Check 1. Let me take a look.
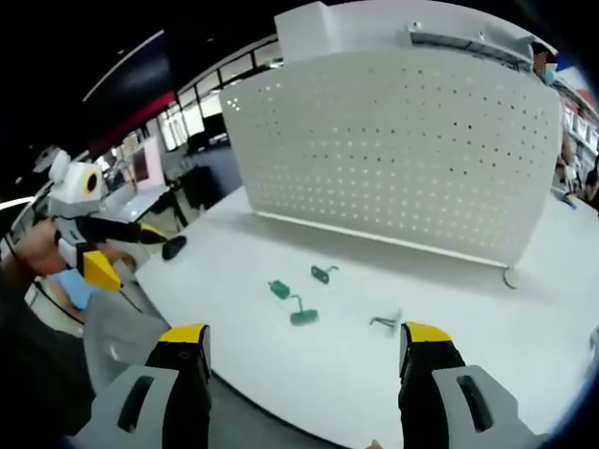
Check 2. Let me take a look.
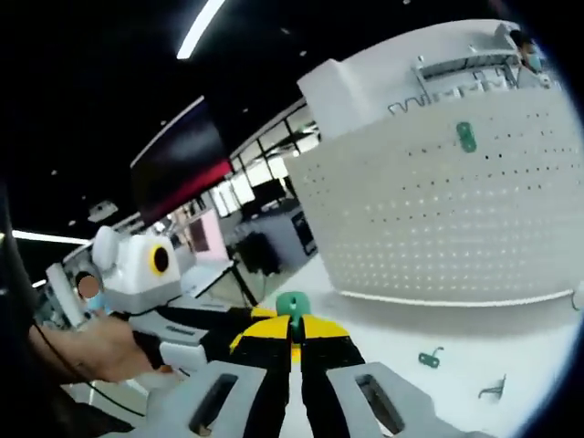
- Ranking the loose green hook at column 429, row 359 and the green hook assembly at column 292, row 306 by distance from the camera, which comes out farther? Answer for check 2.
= loose green hook
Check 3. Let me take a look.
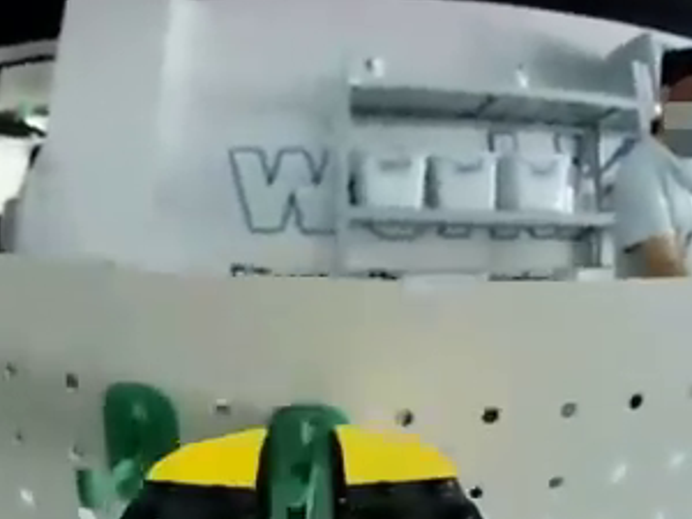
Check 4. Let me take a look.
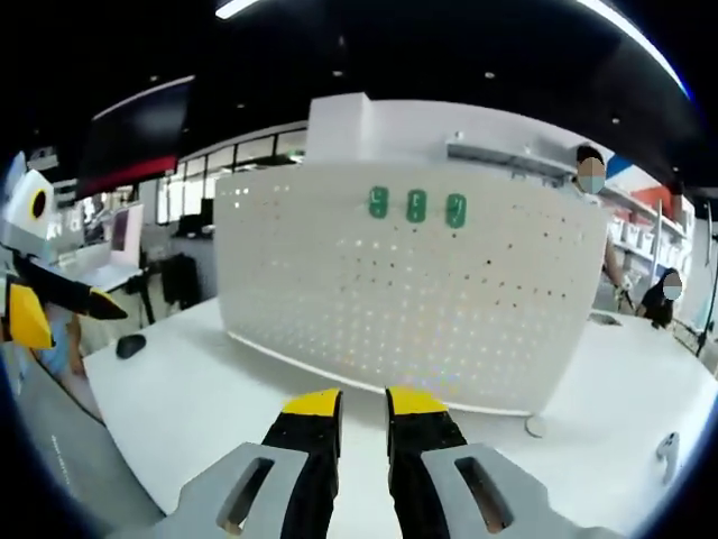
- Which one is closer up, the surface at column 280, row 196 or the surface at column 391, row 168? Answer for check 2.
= surface at column 391, row 168
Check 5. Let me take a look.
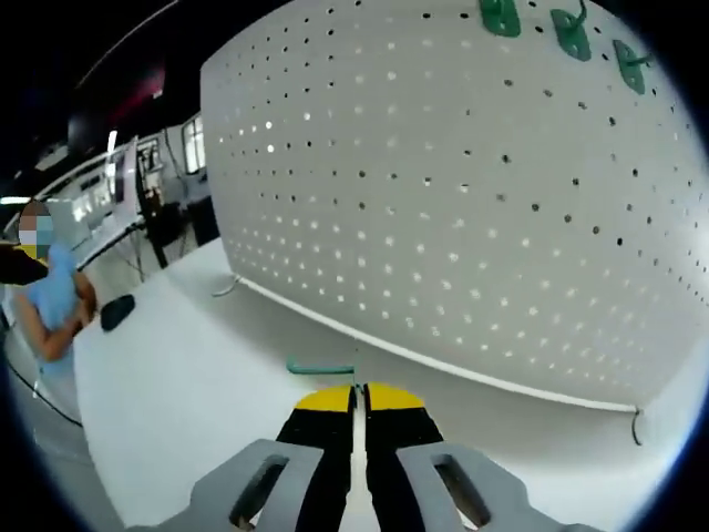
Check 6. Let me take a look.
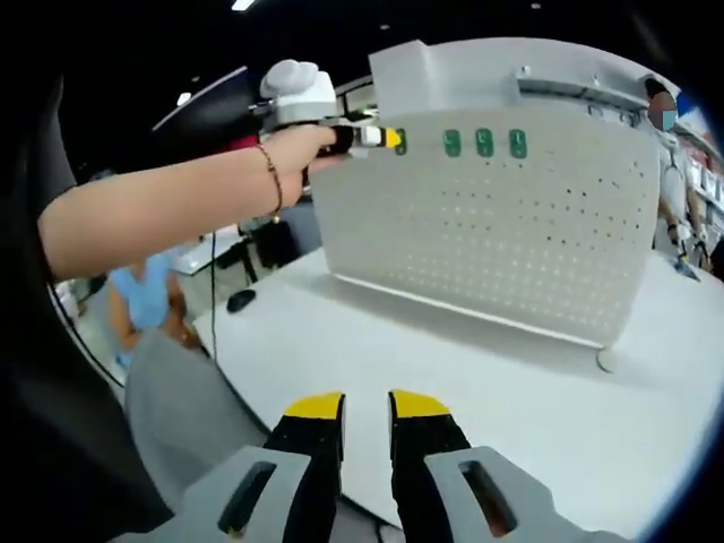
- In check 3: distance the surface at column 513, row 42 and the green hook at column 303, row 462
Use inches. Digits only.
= 116.1
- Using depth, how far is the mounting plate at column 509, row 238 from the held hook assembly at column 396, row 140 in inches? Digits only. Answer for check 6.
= 8.9
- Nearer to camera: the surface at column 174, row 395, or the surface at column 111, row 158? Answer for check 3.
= surface at column 174, row 395
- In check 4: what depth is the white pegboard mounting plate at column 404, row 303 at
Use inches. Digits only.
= 13.2
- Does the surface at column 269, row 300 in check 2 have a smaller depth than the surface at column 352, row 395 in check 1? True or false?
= false
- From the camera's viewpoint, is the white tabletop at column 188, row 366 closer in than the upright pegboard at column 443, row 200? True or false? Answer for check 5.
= false
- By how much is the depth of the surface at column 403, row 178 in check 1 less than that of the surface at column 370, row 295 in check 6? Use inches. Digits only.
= 9.6
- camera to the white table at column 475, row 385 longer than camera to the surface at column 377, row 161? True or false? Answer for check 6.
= false
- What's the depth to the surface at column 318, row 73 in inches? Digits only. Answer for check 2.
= 86.4
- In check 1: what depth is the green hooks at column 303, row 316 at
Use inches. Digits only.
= 11.7
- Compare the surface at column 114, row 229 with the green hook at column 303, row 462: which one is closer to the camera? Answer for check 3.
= green hook at column 303, row 462
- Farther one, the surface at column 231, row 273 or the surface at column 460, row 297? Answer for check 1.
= surface at column 231, row 273
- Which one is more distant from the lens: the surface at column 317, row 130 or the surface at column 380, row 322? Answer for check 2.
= surface at column 317, row 130
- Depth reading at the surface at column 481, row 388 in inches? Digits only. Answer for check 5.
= 7.8
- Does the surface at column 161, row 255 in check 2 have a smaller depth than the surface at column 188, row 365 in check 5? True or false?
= true
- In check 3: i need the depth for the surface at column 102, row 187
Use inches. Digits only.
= 92.3
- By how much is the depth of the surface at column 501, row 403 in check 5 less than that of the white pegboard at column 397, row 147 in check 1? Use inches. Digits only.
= 4.5
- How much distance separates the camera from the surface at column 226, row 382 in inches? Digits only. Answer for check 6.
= 14.4
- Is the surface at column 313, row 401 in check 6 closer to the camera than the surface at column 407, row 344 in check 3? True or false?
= true
